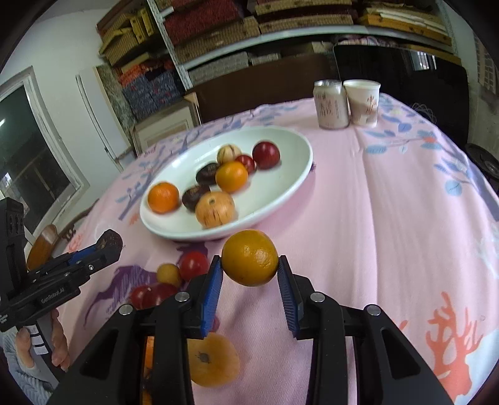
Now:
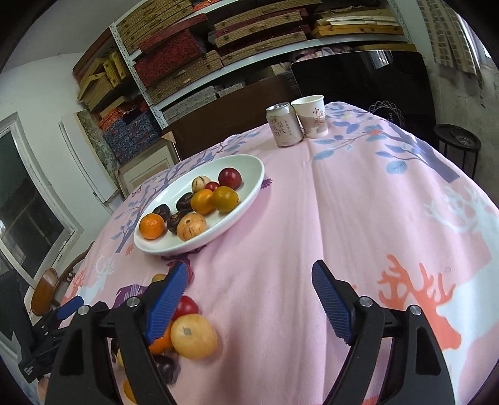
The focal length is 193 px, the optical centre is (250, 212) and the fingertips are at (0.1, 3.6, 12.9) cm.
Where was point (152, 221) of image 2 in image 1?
[165, 191]
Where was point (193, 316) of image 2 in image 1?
[212, 338]
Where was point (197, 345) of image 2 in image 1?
[214, 374]
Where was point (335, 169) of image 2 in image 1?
[390, 170]
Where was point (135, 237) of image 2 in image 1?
[142, 208]
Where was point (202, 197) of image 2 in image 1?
[231, 172]
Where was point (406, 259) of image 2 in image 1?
[457, 300]
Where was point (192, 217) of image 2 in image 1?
[218, 197]
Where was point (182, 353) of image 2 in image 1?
[194, 379]
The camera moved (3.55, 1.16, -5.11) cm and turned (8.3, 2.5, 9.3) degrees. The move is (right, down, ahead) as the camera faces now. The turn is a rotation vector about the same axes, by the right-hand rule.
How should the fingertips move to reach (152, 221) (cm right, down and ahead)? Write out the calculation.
Same point in image 1: (165, 191)
Lens distortion: too large to triangulate
Depth ≈ 28.9 cm
Right of the camera ≈ -16.2 cm
Down from the camera ≈ 1.4 cm
From the fingertips = (right, down, depth) - fingertips = (-16.2, 1.4, 28.9) - (0.1, 3.6, 12.9) = (-16.3, -2.2, 16.0) cm
Between the fingers? no
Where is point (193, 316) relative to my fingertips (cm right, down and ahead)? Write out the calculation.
Same point in image 1: (212, 338)
Lens distortion: noticeable, but triangulation still works here
Corrected for the turn = (212, 338) rotated by (-8.3, -2.5, -9.3) degrees = (224, 390)
Disparity in y = 390 - 316 = 74 px
Pixels from centre = 390 - 212 = 178 px
Depth = (focal length × move down - pixels from centre × move ahead) / disparity = (193 × 1.16 - 178 × (-5.11)) / 74 = (223.88 - (-909.58)) / 74 = 1133.46 / 74 = 15.3 cm
Right of the camera ≈ -5.3 cm
Down from the camera ≈ 9.6 cm
From the fingertips = (right, down, depth) - fingertips = (-5.3, 9.6, 15.3) - (0.1, 3.6, 12.9) = (-5.4, 6.0, 2.4) cm
Between the fingers? no
